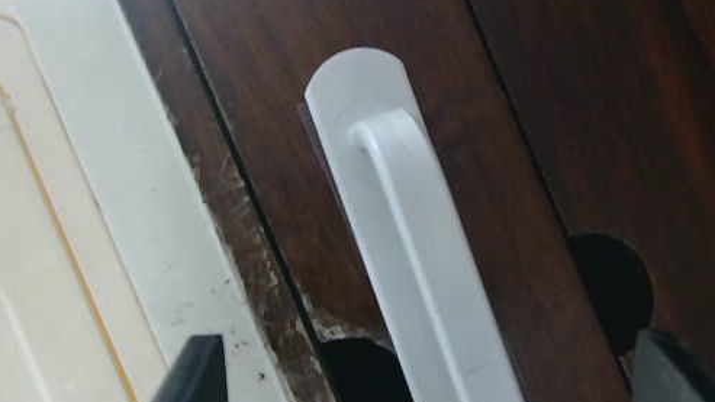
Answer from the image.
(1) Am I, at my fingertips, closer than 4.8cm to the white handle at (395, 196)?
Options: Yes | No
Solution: Yes
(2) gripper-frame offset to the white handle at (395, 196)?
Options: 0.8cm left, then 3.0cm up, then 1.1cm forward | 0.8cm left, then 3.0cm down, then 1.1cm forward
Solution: 0.8cm left, then 3.0cm up, then 1.1cm forward
